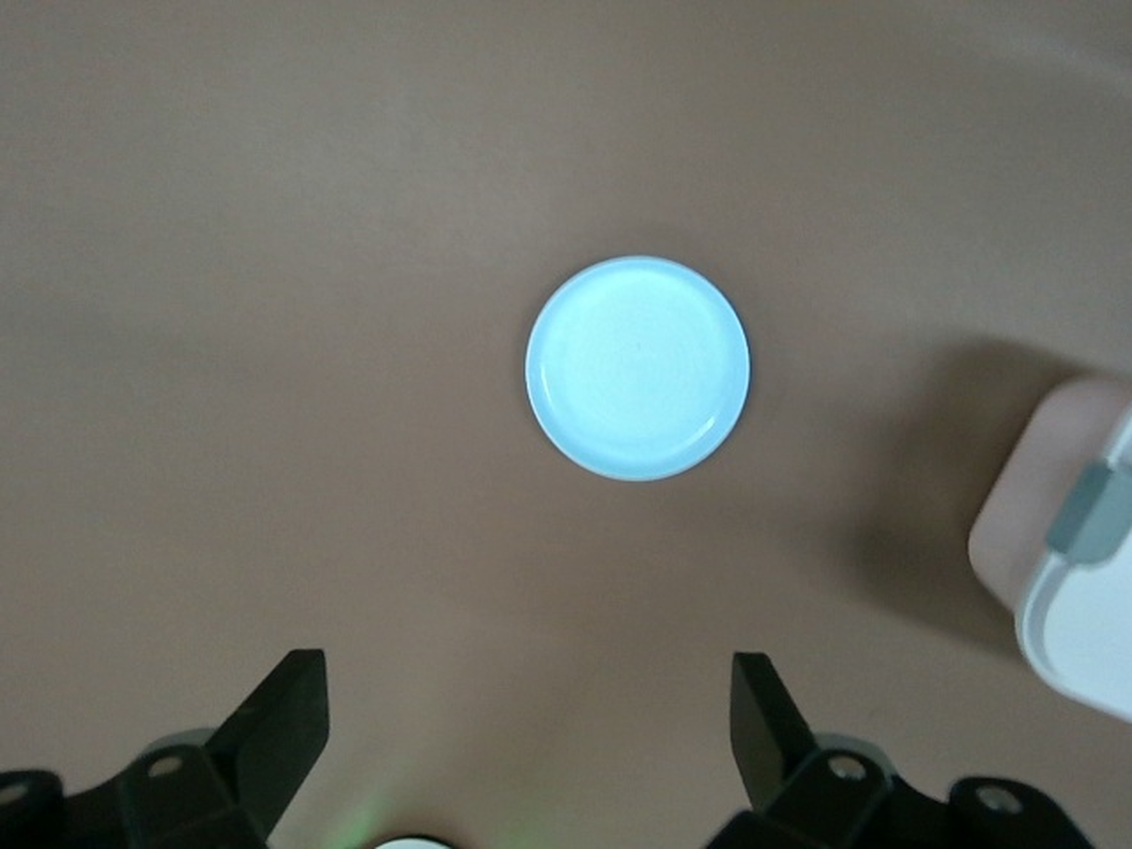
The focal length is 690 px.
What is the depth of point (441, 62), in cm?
55.6
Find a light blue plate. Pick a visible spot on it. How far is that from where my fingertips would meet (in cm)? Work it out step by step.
Where the fingertips would meet: pixel (528, 691), depth: about 16.4 cm
Light blue plate: pixel (639, 358), depth: about 58.6 cm
Ahead = object depth - fingertip depth = 58.6 - 16.4 = 42.2 cm
Right of the fingertips: about 6.8 cm
Down from the fingertips: about -12.6 cm
Straight-line distance = sqrt(ahead^2 + right^2 + down^2) = sqrt(42.2^2 + 6.8^2 + (-12.6)^2) = 44.6 cm
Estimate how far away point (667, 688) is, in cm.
65.4
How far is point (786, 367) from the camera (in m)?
0.583
